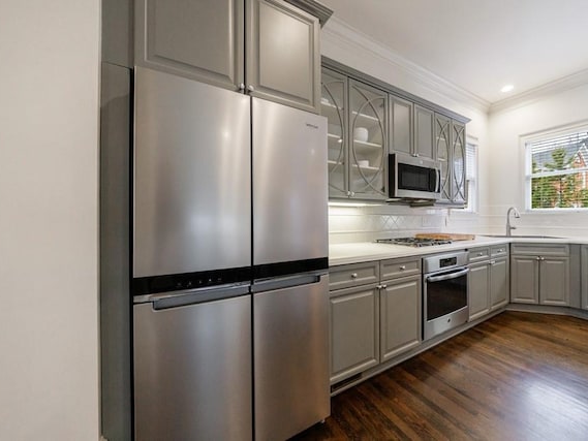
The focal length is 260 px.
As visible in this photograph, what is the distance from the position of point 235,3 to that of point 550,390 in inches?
116

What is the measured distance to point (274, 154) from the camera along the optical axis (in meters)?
1.24

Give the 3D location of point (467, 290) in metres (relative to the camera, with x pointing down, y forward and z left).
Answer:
(0.70, 2.44, -1.73)

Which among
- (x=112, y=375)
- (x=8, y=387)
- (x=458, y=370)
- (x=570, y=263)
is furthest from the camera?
(x=570, y=263)

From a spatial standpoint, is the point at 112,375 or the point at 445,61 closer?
the point at 112,375

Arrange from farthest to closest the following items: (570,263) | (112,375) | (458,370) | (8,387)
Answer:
(570,263)
(458,370)
(112,375)
(8,387)

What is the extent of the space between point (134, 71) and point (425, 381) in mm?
2416

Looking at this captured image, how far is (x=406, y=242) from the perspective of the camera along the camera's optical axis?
2.42 m

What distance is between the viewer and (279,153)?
49.4 inches

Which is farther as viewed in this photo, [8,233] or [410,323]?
[410,323]

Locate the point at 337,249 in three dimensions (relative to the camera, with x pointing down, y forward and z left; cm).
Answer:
(24, 209, -37)

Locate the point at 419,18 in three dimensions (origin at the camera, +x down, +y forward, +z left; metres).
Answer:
(-1.81, 2.23, -1.13)

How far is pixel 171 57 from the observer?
1117mm

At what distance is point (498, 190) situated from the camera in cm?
385

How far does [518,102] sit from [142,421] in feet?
17.5

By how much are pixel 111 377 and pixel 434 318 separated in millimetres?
2200

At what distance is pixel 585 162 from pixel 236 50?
14.3 ft

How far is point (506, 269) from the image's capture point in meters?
2.95

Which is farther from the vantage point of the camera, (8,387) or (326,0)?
(326,0)

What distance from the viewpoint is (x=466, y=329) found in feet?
8.39

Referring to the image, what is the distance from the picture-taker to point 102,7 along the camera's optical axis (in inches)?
40.7

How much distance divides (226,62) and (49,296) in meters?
1.15

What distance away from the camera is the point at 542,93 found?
3.38 meters
